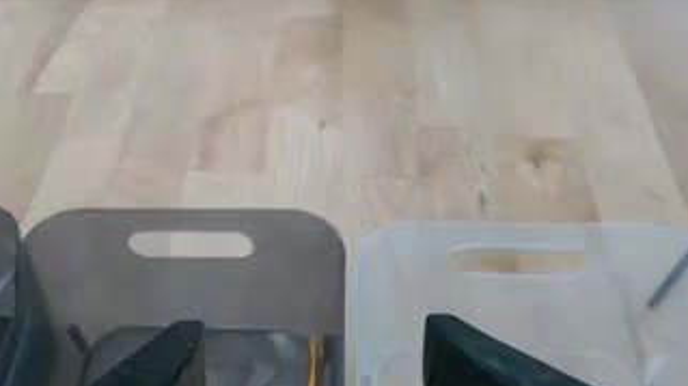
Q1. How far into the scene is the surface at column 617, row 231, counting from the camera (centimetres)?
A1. 39.0 cm

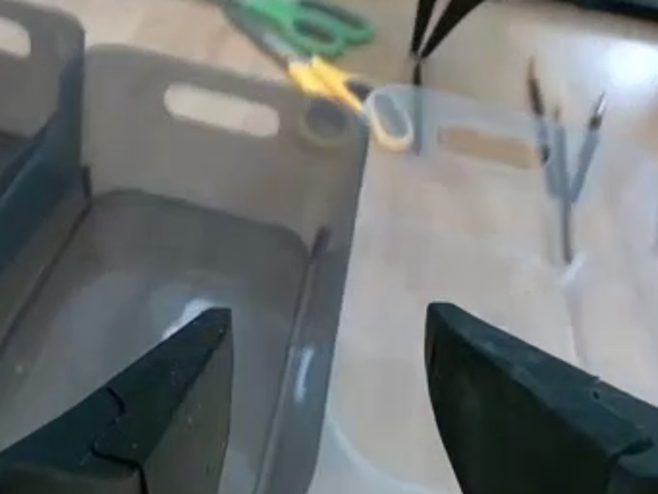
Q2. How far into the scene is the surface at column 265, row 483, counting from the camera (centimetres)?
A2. 24.0 cm

